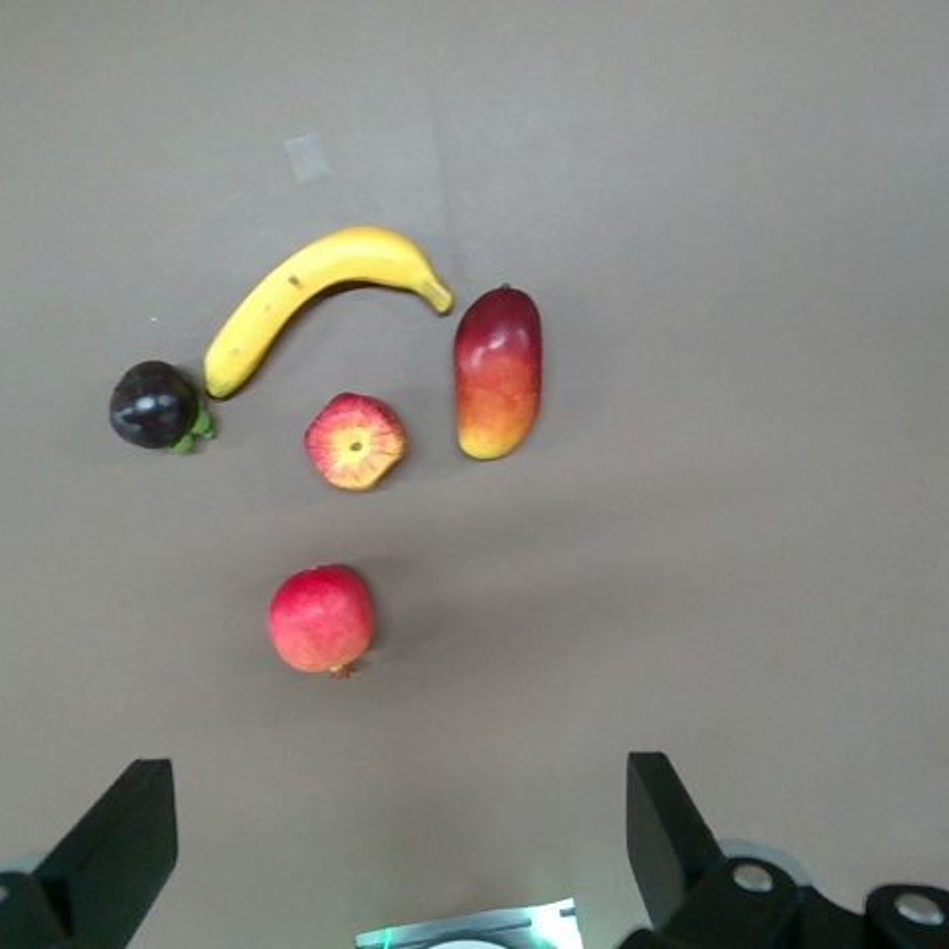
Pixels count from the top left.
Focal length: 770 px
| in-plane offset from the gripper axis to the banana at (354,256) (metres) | left: 0.06; up: 0.19 |
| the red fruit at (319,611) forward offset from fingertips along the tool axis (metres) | 0.38 |
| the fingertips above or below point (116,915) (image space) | above |
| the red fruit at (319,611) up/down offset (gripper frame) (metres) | down: 0.06 |
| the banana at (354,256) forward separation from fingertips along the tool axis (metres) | 0.38 |
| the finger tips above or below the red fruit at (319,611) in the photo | below |
